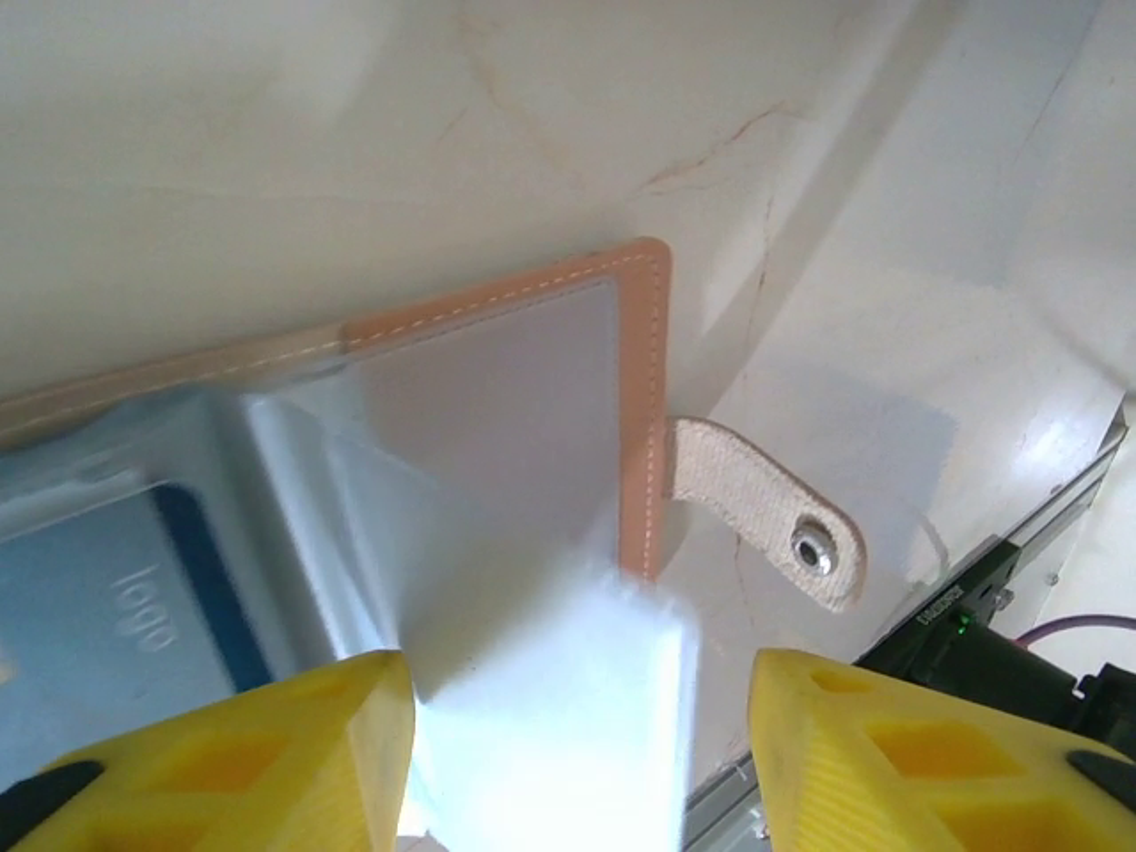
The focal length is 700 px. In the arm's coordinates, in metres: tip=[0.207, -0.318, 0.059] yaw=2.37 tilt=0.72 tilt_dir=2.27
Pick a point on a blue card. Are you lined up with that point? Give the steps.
Blue card: at (126, 595)
Going straight down, the gripper lands at: (559, 665)
Gap right in the picture ≈ -0.042 m
Gap up in the picture ≈ 0.022 m
Picture right, in the arm's axes = (cos(yaw), sin(yaw)) = (cos(2.37), sin(2.37)) = (-0.717, 0.697)
Picture up, in the arm's axes = (-sin(yaw), cos(yaw)) = (-0.697, -0.717)
Move = gap right × picture right + gap up × picture up = -0.042 × (-0.717, 0.697) + 0.022 × (-0.697, -0.717) = (0.015, -0.045) m
Goal = tip + move = (0.207, -0.318) + (0.015, -0.045) = (0.222, -0.363) m
Distance to move = √(0.015² + (-0.045)²) = 0.047 m
Lined up (within 0.02 m)? 0.047 ≥ 0.02, so no
